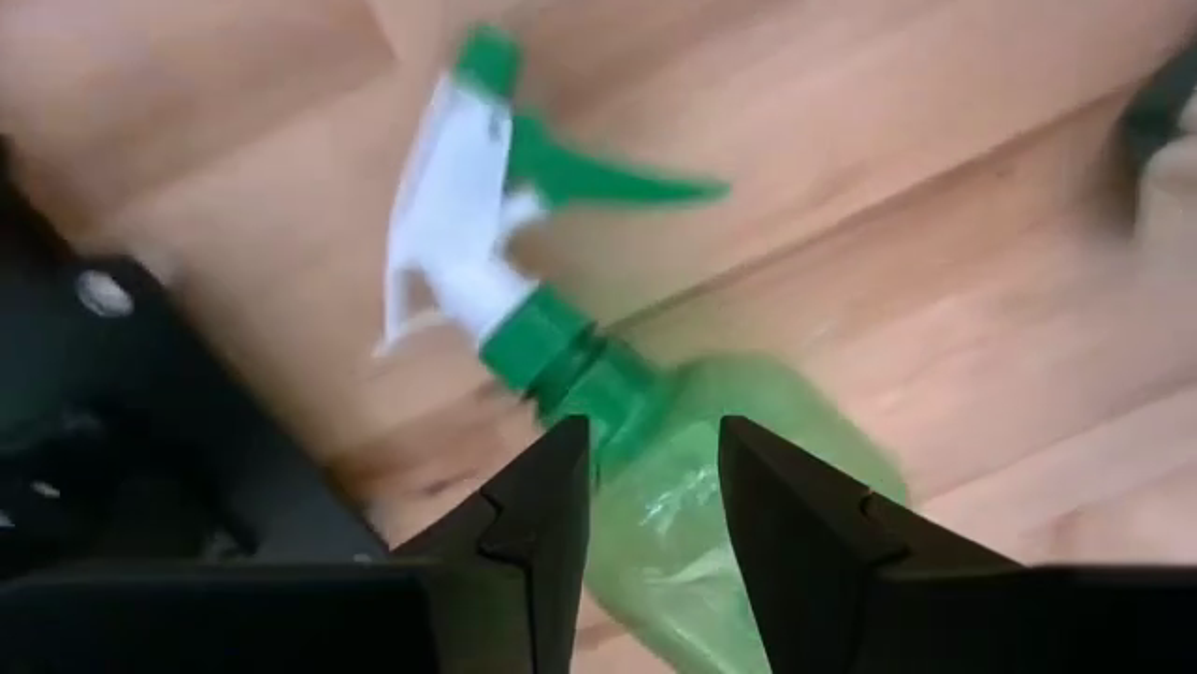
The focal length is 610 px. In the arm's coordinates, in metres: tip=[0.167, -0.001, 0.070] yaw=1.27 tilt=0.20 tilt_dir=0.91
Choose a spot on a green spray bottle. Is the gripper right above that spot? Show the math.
Green spray bottle: at (492, 175)
Going straight down, the gripper lands at: (586, 294)
Gap right in the picture ~ -0.026 m
Gap up in the picture ~ 0.040 m
Picture right, in the arm's axes = (cos(yaw), sin(yaw)) = (cos(1.27), sin(1.27)) = (0.296, 0.955)
Picture up, in the arm's axes = (-sin(yaw), cos(yaw)) = (-0.955, 0.296)
Move = gap right * picture right + gap up * picture up = -0.026 * (0.296, 0.955) + 0.040 * (-0.955, 0.296) = (-0.046, -0.013) m
Target = tip + move = (0.167, -0.001) + (-0.046, -0.013) = (0.121, -0.014) m
Length of the move = sqrt((-0.046)**2 + (-0.013)**2) = 0.048 m
Lined up (within 0.02 m)? 0.048 >= 0.02, so no
